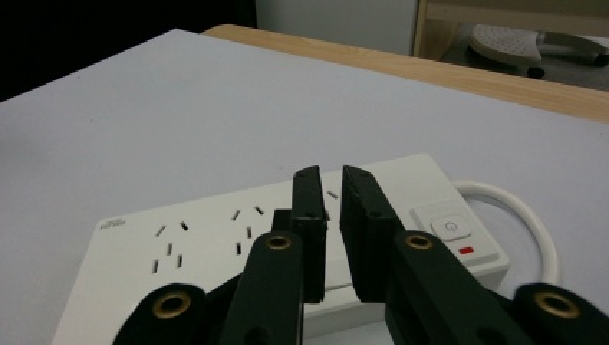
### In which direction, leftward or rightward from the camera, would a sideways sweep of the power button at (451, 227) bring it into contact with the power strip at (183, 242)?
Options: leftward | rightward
leftward

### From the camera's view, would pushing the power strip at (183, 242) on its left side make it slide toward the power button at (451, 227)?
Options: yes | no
yes

